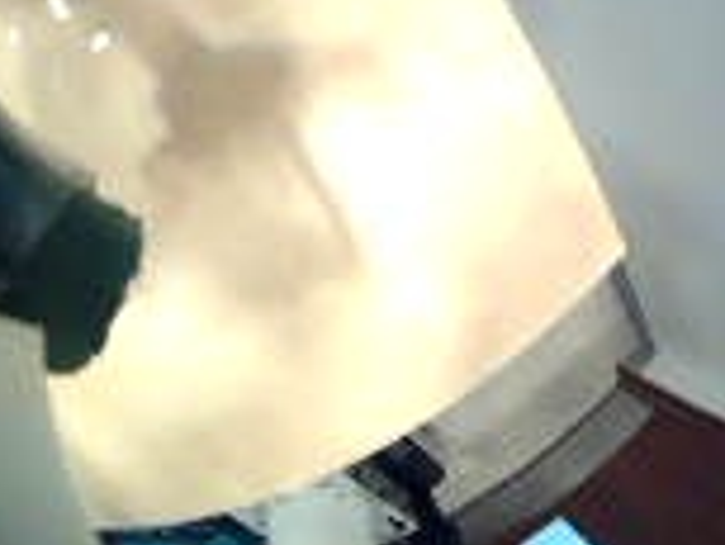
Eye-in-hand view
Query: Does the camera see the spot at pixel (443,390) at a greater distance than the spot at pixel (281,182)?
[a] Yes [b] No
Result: a
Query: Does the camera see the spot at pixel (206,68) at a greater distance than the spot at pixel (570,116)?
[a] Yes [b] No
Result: b
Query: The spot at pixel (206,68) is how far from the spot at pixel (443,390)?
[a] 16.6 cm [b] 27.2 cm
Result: b
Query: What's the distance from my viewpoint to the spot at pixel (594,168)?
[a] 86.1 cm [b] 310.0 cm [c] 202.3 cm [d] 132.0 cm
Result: a
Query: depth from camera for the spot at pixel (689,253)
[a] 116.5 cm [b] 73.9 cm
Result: b
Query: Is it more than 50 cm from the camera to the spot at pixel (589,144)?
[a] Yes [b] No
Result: a
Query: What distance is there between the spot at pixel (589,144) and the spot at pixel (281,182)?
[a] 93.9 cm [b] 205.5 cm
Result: a
